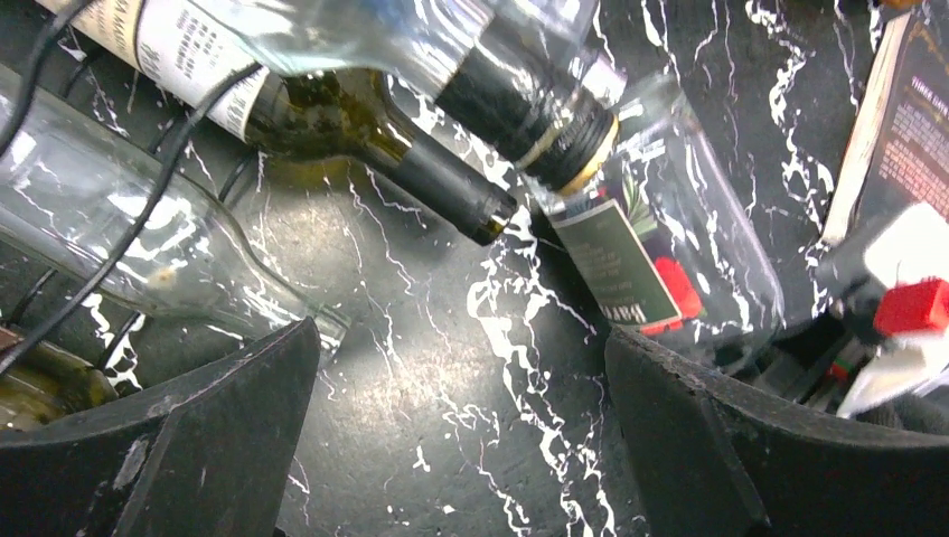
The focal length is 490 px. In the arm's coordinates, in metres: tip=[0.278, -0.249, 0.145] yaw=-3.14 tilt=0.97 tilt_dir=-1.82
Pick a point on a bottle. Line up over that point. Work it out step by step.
Bottle: pixel (77, 176)
Spot straight below the gripper: (382, 314)
Offset right in the picture: about -0.122 m
Offset up in the picture: about 0.052 m
Picture right, in the arm's axes = (cos(yaw), sin(yaw)) = (cos(-3.14), sin(-3.14)) = (-1.000, -0.002)
Picture up, in the arm's axes = (-sin(yaw), cos(yaw)) = (0.002, -1.000)
Move = offset right * picture right + offset up * picture up = -0.122 * (-1.000, -0.002) + 0.052 * (0.002, -1.000) = (0.122, -0.052) m
Target = tip + move = (0.278, -0.249) + (0.122, -0.052) = (0.400, -0.301) m
Distance to move = sqrt(0.122^2 + (-0.052)^2) = 0.133 m
Already lined up (within 0.02 m)? 0.133 >= 0.02, so no
